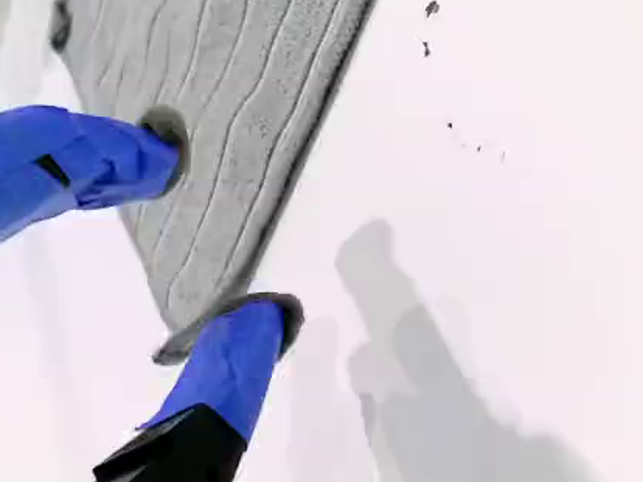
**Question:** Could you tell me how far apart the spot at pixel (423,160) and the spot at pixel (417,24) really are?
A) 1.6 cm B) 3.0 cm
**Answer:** B) 3.0 cm

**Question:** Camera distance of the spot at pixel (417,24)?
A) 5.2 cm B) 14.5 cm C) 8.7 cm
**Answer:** B) 14.5 cm

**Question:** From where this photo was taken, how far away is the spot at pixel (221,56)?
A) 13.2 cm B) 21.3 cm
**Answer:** B) 21.3 cm

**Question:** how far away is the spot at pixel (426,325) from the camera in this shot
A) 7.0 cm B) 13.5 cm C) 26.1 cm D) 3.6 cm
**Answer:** B) 13.5 cm

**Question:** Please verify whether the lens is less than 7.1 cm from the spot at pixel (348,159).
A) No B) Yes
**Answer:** A) No

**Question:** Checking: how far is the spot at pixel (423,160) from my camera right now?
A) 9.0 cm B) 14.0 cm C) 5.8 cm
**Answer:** B) 14.0 cm

